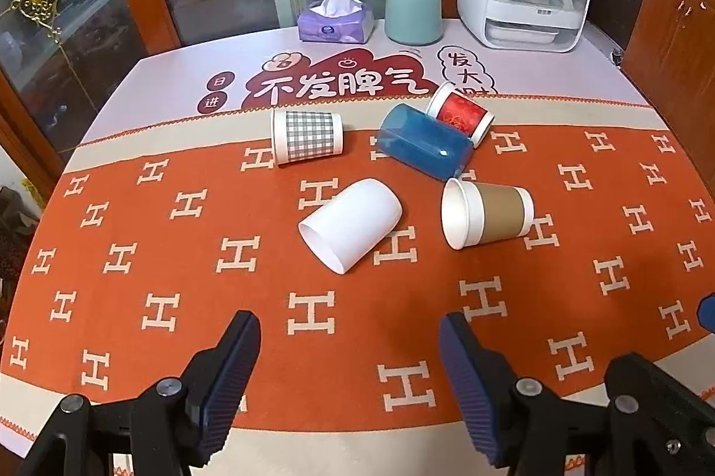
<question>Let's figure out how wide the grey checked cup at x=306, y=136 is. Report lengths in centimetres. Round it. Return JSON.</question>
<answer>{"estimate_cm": 6}</answer>
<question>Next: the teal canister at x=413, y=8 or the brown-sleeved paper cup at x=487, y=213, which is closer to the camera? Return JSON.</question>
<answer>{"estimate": "brown-sleeved paper cup"}</answer>
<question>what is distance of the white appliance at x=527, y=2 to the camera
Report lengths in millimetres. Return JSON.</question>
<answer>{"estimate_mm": 529}</answer>
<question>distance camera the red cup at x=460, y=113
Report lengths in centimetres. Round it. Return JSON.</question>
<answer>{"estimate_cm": 43}</answer>
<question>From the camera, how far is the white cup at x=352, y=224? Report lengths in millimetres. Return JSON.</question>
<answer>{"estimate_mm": 347}</answer>
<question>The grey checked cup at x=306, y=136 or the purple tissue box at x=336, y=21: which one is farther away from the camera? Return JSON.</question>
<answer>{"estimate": "purple tissue box"}</answer>
